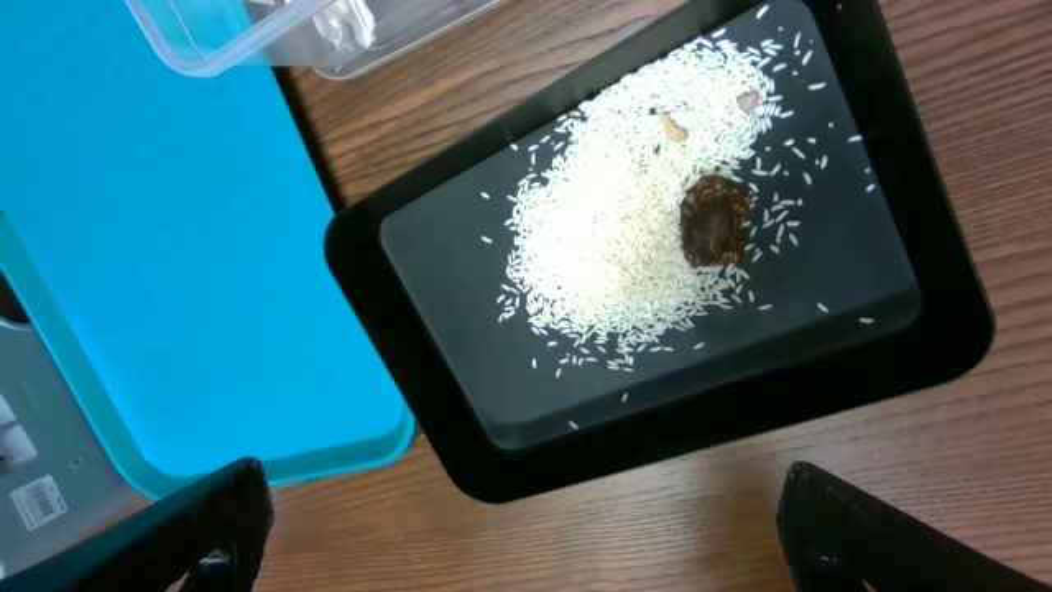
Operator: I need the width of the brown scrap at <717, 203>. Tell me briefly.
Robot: Looks like 30 mm.
